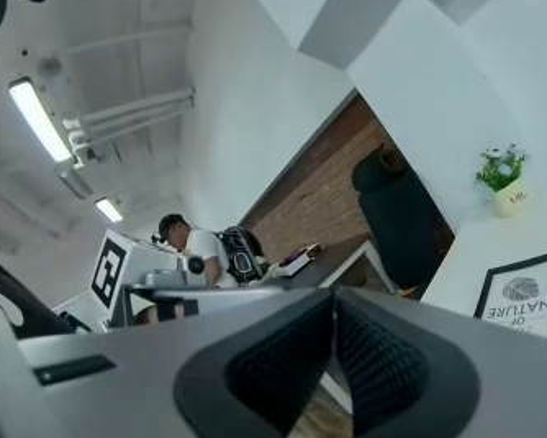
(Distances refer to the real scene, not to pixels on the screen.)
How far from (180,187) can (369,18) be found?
17.861 feet

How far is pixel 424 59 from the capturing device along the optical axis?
0.572 m

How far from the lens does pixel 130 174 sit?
4154mm

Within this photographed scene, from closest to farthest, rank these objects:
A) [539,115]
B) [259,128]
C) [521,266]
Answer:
1. [521,266]
2. [539,115]
3. [259,128]

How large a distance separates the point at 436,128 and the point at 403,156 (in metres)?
0.235

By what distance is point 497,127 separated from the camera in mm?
492

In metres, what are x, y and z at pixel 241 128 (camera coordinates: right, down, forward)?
(-0.281, -0.722, 1.976)

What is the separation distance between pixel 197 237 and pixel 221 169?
47.83 inches

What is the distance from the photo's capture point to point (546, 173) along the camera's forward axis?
44.5 cm

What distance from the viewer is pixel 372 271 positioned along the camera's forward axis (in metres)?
1.534

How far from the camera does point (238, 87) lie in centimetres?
173.7

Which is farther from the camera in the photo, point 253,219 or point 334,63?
point 253,219

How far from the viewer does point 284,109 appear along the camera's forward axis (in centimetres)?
140.9

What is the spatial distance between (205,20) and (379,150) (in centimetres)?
188.0

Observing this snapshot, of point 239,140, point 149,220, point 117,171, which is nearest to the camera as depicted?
point 239,140

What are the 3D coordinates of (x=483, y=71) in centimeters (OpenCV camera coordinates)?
(57.2, -40.3, 44.6)

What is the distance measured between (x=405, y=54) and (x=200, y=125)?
254.9 cm

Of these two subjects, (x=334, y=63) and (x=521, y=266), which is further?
(x=334, y=63)

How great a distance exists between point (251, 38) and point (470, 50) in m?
1.334

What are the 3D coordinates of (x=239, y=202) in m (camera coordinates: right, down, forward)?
(-0.369, -0.174, 2.780)

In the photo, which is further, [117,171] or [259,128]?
[117,171]

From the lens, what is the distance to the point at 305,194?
6.280 ft

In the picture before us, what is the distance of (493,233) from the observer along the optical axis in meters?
0.475
